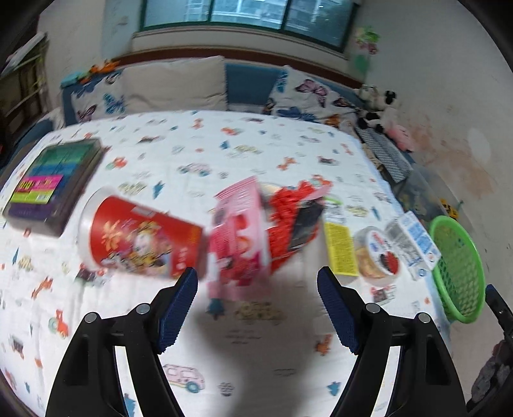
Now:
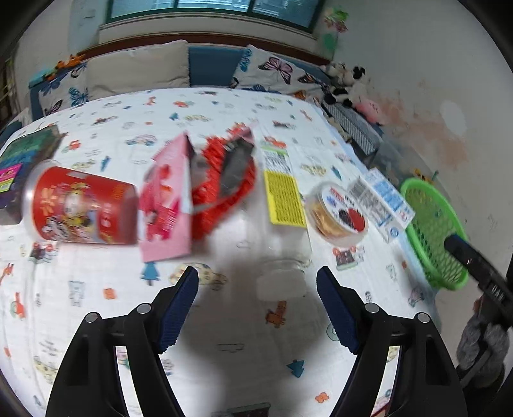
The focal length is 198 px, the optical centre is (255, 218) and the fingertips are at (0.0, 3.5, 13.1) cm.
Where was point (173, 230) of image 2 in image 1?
[252, 279]
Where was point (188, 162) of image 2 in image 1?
[262, 214]
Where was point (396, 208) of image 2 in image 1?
[426, 251]
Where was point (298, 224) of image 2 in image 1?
[351, 273]
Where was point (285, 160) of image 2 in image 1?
[341, 209]
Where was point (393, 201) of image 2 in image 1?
[423, 244]
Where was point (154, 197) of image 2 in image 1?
[229, 244]
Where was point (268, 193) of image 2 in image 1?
[329, 245]
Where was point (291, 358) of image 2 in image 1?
[331, 380]
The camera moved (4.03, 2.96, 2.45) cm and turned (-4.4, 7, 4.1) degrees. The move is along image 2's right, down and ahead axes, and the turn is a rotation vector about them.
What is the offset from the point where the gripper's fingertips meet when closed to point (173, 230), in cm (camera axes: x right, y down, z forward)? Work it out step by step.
Same point in image 1: (252, 279)
Lens distortion: too large to triangulate
Depth ≈ 13.6 cm
Right of the camera ≈ -6.0 cm
Down from the camera ≈ 0.9 cm
Offset = (right, down, depth) − fingertips = (-6.0, 0.9, 13.6) − (0.0, 3.5, 13.1) = (-6.0, -2.6, 0.5) cm
Would the fingertips close on that exact spot? no
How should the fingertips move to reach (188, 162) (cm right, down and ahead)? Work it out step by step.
Same point in image 1: (262, 214)
Lens distortion: too large to triangulate
Depth ≈ 14.6 cm
Right of the camera ≈ -5.3 cm
Down from the camera ≈ -4.5 cm
Offset = (right, down, depth) − fingertips = (-5.3, -4.5, 14.6) − (0.0, 3.5, 13.1) = (-5.3, -8.0, 1.5) cm
Would the fingertips close on that exact spot? no
